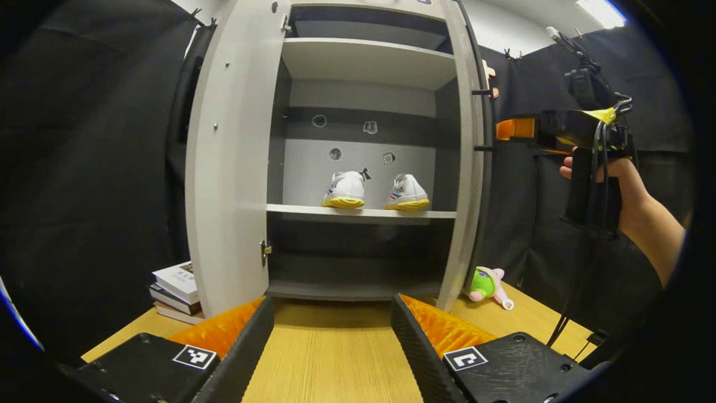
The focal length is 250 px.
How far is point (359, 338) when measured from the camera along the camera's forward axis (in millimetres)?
485

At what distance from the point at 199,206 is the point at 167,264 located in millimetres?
851

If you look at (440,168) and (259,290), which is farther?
(440,168)

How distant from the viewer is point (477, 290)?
24.18 inches

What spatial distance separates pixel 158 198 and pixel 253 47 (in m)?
0.786

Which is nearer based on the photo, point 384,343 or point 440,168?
point 384,343

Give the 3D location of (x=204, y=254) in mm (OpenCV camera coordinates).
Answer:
(-187, 76, 247)

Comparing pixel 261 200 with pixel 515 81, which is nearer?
pixel 261 200

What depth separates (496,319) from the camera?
20.20 inches

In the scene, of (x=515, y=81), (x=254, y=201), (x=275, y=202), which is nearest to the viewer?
(x=254, y=201)

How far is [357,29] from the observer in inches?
22.68

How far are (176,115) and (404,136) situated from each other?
0.924 meters

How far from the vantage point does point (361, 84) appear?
2.247 ft

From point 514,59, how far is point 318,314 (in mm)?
1501

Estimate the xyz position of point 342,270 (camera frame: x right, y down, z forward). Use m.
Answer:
(-0.043, 0.233, 0.688)

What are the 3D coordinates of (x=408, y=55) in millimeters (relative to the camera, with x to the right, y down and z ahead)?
(135, -416, 497)

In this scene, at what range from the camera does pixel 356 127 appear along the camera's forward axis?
71.0 cm

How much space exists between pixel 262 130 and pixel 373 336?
0.585 m

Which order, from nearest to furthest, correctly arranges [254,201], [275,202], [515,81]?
1. [254,201]
2. [275,202]
3. [515,81]

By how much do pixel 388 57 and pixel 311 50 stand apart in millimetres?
201

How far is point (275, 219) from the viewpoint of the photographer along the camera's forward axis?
2.063 ft

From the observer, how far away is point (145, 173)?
0.632m

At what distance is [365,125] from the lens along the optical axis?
2.334ft
